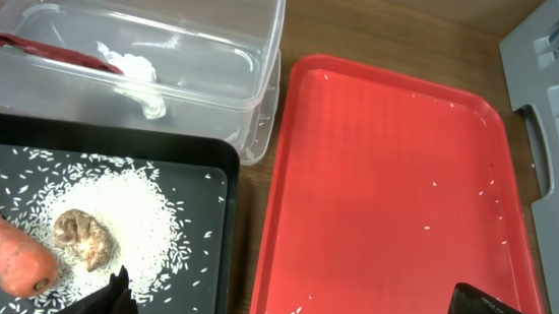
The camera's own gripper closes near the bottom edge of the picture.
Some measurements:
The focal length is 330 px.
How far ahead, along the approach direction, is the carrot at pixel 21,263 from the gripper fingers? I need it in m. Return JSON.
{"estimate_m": 0.118}
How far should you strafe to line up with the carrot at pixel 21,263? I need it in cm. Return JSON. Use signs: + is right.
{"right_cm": -19.7}
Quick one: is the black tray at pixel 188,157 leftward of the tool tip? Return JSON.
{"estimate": true}
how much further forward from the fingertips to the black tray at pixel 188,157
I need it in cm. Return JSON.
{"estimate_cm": 23.7}
